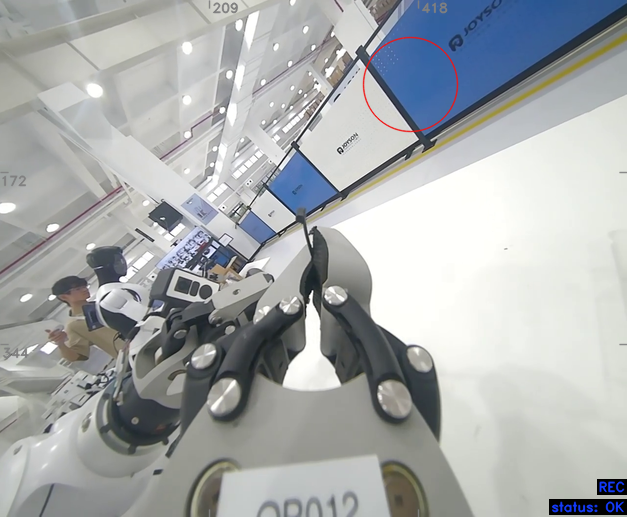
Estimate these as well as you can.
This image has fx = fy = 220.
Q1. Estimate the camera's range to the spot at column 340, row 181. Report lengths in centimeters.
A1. 296 cm

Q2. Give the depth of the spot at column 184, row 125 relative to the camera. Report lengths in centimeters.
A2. 479 cm

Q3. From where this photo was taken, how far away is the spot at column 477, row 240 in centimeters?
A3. 28 cm

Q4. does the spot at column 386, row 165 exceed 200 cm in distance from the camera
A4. yes

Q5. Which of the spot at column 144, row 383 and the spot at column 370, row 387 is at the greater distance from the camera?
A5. the spot at column 144, row 383

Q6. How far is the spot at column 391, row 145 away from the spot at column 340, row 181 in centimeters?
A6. 87 cm

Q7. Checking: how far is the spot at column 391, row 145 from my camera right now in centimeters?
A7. 229 cm

